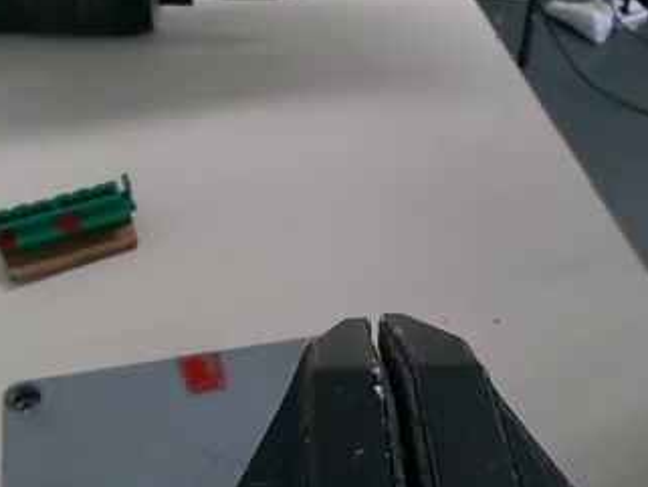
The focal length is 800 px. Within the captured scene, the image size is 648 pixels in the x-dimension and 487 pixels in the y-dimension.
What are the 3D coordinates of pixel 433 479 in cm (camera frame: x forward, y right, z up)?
(6.4, 0.9, -1.9)

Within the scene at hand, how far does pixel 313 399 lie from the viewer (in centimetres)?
7.2

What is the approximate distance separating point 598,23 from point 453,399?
4.733 feet

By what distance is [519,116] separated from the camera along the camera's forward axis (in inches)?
12.36

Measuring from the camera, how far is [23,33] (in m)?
0.335

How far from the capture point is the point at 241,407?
158 millimetres

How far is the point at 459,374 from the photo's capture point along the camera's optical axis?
74 mm

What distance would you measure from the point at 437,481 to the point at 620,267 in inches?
8.47

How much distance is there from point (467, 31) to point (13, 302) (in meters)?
0.224

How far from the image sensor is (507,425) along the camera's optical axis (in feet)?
0.227

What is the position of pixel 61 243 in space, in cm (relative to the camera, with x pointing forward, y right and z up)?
(24.8, -8.2, 0.0)

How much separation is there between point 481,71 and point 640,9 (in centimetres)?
126.5

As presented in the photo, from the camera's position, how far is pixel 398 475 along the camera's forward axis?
0.215ft

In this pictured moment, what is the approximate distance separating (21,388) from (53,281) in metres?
0.091

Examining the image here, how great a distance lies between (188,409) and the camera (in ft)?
0.514

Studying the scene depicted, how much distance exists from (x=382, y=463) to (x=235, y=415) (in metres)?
0.094

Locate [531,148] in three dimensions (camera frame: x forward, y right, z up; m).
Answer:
(0.301, 0.077, 0.035)

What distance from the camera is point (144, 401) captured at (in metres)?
0.157
